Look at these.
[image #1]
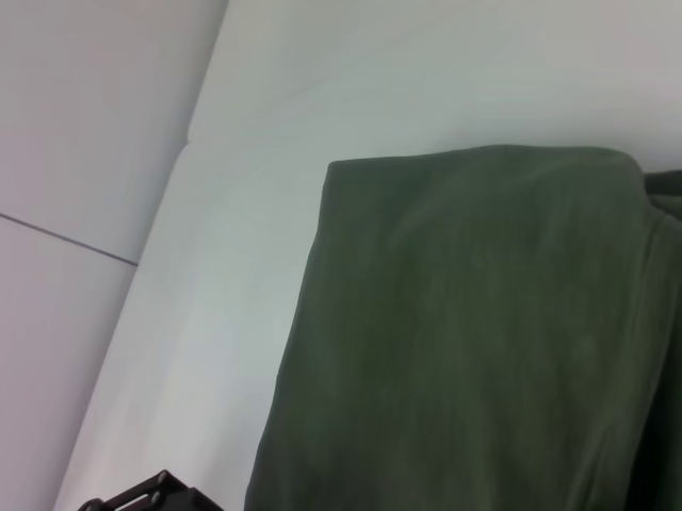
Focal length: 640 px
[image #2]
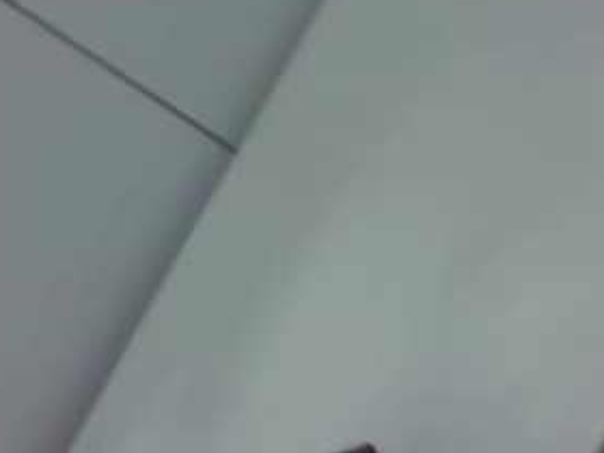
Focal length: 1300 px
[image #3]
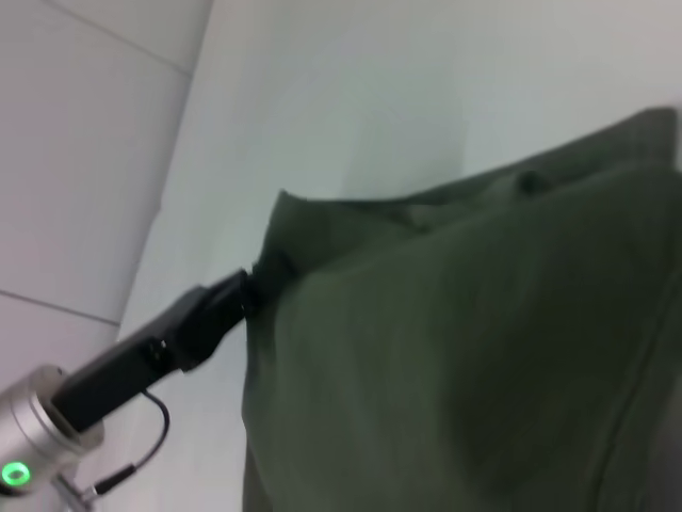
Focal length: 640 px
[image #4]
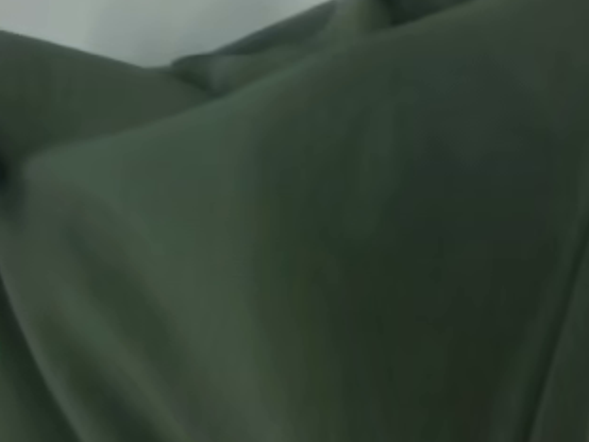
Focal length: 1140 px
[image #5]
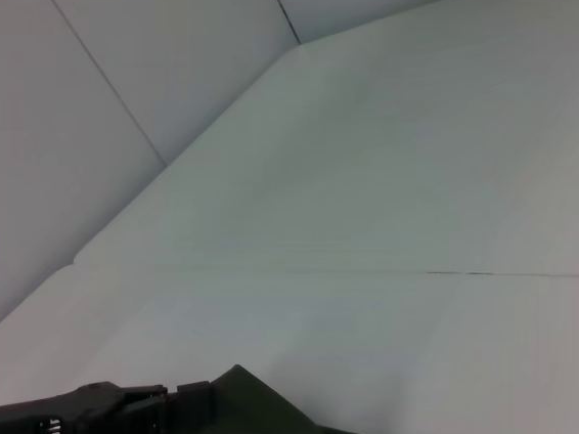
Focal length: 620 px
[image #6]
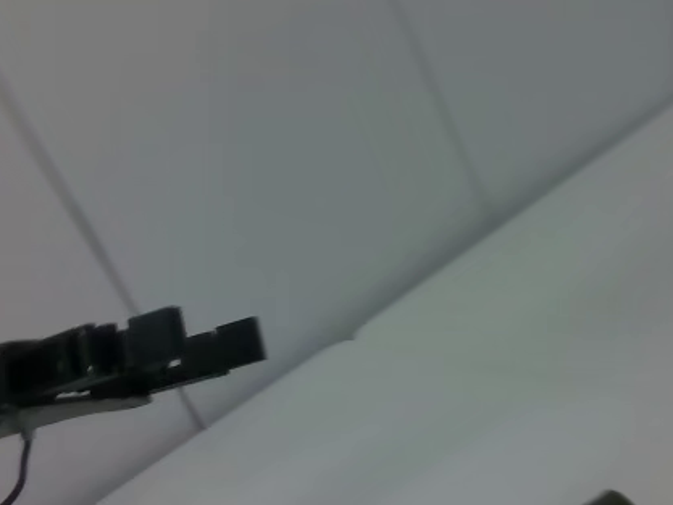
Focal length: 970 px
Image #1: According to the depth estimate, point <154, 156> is 33.0 inches from the camera.
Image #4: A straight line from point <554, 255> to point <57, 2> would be 13.0 inches long.
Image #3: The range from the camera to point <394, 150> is 16.3 inches.
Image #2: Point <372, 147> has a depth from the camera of 28.2 inches.
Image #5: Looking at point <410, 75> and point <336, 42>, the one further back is point <336, 42>.
